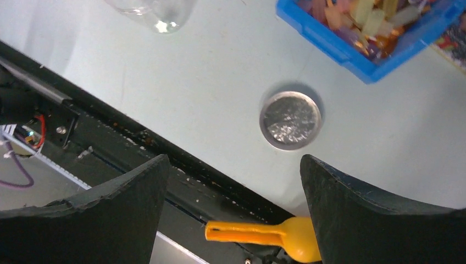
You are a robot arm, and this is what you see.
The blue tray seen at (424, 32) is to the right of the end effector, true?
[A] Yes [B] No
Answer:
A
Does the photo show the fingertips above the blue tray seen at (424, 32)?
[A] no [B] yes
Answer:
A
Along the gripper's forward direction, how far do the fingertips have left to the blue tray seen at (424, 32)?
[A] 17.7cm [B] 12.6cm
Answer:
B
